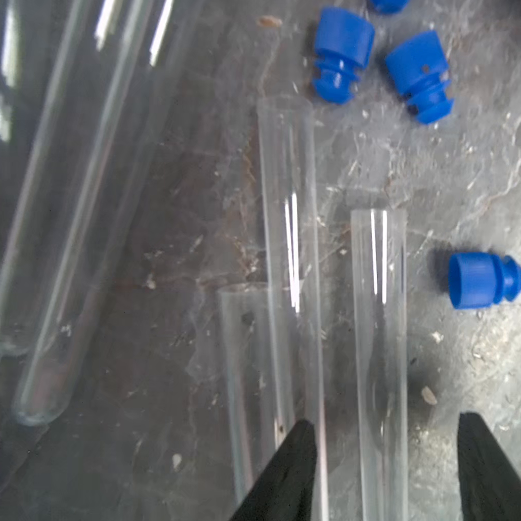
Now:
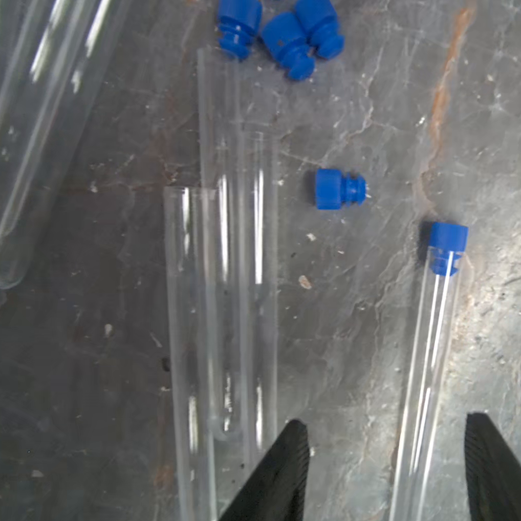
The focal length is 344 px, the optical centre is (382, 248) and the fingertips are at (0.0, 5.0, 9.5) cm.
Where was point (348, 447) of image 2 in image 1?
out of view
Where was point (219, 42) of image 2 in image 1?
[308, 84]
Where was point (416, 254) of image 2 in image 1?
out of view
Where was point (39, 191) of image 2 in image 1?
[83, 291]
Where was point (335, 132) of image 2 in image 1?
[470, 195]
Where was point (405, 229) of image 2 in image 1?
out of view
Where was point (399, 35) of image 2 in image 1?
out of view
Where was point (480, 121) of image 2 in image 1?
out of view
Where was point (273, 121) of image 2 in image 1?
[384, 184]
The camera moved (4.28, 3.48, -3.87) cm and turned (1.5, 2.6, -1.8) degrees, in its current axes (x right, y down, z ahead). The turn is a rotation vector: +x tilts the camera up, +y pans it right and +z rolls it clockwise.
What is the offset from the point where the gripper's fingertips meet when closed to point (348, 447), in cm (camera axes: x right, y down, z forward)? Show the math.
Same point in image 1: out of view, so can't triangulate
Estimated depth ≈ 15.6 cm
Right of the camera ≈ -1.6 cm
Down from the camera ≈ 8.5 cm
From the fingertips = (right, down, depth) − fingertips = (-1.6, 8.5, 15.6) − (0.0, 5.0, 9.5) = (-1.6, 3.5, 6.1) cm
Between the fingers? no
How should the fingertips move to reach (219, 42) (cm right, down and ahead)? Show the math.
Same point in image 1: (308, 84)
Lens distortion: small
Without the rotation = (308, 84) rotated by (-1.5, -2.6, 1.8) degrees = (298, 91)
Parallax in x = 298 − 219 = 79 px
Pixels from centre = 298 − 382 = -84 px
Depth = (focal length × move right − pixels from centre × move ahead) ÷ parallax = (344 × 4.28 − (-84) × (-3.87)) ÷ 79 = (1472.32 − 325.08) ÷ 79 = 1147.24 ÷ 79 = 14.5 cm
Right of the camera ≈ -6.9 cm
Down from the camera ≈ -8.2 cm
From the fingertips = (right, down, depth) − fingertips = (-6.9, -8.2, 14.5) − (0.0, 5.0, 9.5) = (-6.9, -13.2, 5.0) cm
Between the fingers? no
